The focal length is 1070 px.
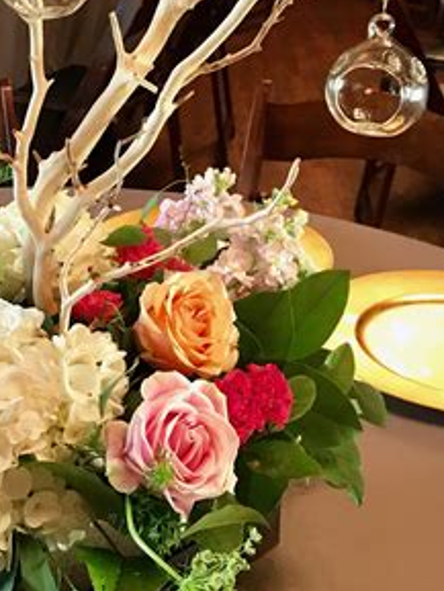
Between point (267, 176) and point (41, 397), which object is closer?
point (41, 397)

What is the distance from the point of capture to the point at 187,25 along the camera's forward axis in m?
3.01

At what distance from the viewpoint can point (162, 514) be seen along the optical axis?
71 centimetres

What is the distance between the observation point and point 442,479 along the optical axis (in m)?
1.04

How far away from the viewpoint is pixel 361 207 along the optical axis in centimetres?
234

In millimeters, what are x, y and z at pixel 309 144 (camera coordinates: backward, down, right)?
(-1809, -257, 149)

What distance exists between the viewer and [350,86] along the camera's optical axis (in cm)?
113

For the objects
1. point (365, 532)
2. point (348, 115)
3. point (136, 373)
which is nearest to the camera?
point (136, 373)

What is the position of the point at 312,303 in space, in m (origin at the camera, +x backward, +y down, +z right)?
(-0.85, 0.01, 0.07)

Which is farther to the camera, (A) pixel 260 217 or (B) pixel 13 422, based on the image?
(A) pixel 260 217

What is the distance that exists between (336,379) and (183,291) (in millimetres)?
153

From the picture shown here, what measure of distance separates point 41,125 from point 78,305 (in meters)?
2.29

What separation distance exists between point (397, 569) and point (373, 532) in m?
0.05

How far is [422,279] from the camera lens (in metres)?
1.35

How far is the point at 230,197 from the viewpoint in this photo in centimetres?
95

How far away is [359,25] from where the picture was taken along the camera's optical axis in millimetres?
6162

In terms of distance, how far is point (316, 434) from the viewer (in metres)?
0.84

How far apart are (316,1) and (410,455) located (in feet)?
20.3

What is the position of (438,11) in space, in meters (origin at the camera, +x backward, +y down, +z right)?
(-5.80, -1.55, 1.19)

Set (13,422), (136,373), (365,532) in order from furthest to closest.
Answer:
1. (365,532)
2. (136,373)
3. (13,422)

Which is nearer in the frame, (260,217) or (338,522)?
(260,217)

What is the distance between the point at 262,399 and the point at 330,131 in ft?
3.68

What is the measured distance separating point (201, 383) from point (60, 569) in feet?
0.52
